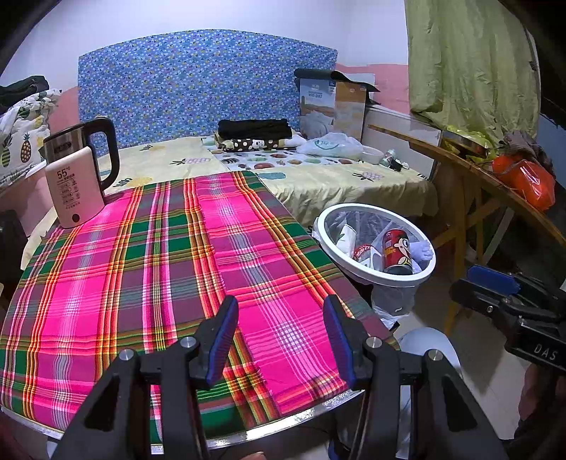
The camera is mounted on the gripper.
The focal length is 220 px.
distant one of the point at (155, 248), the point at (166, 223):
The point at (166, 223).
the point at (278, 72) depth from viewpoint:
120.7 centimeters.
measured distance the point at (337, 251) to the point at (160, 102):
144.8 centimeters.
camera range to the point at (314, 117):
130.1 centimeters.
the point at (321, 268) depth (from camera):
29.8 centimeters.
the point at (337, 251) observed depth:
32.2 centimeters.
